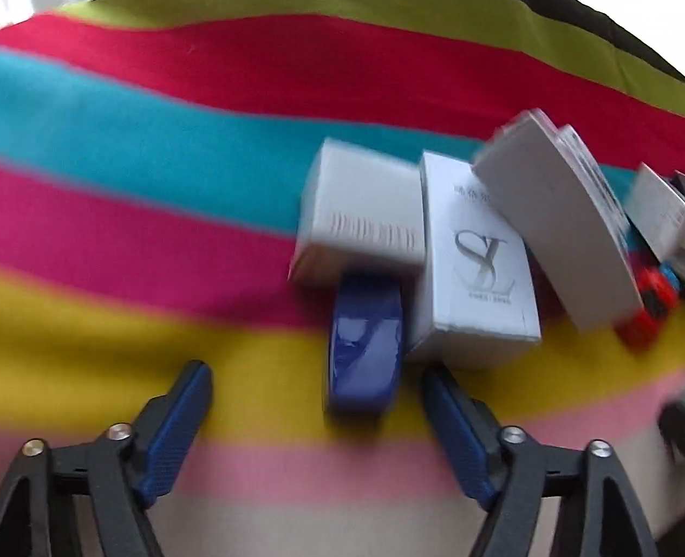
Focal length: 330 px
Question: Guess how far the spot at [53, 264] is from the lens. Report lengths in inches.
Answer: 2.9 inches

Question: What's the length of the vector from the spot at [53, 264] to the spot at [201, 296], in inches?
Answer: 2.1 inches

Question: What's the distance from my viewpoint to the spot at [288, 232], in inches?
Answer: 5.3 inches

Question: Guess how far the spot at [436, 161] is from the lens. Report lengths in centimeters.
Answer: 12.4 centimeters

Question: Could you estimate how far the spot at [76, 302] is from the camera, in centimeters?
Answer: 7.7 centimeters

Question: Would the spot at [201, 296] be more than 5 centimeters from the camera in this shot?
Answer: yes

